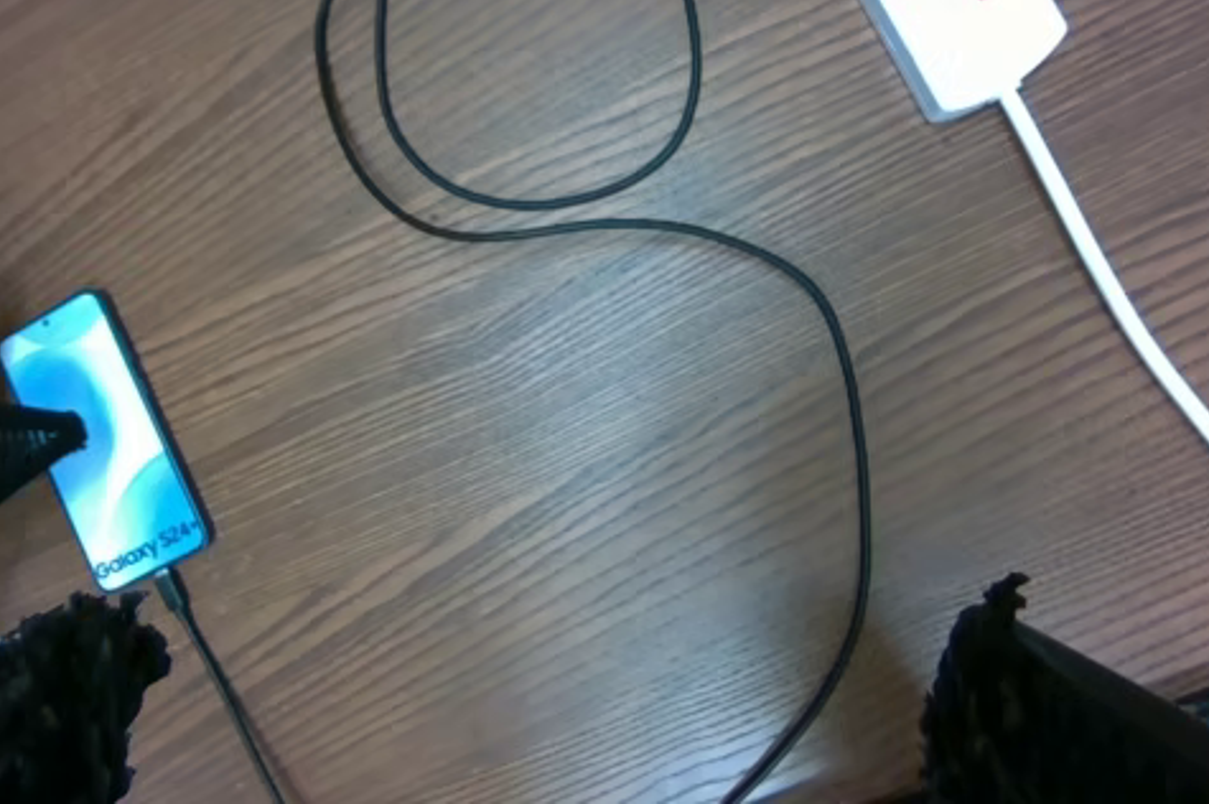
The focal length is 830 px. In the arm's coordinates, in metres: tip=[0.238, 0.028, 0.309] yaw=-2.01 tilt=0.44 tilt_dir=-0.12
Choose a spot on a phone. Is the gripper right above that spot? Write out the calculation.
Phone: pixel (123, 482)
Where the gripper would land: (644, 403)
Offset right in the image ≈ -0.286 m
Offset up in the image ≈ -0.050 m
Image right, in the arm's axes = (cos(yaw), sin(yaw)) = (cos(-2.01), sin(-2.01)) = (-0.425, -0.905)
Image up, in the arm's axes = (-sin(yaw), cos(yaw)) = (0.905, -0.425)
Move = offset right · image right + offset up · image up = -0.286 · (-0.425, -0.905) + (-0.050) · (0.905, -0.425) = (0.076, 0.280) m
Target = tip + move = (0.238, 0.028) + (0.076, 0.280) = (0.314, 0.308) m
Length of the move = √(0.076² + 0.280²) = 0.290 m
Lined up (within 0.02 m)? 0.290 ≥ 0.02, so no
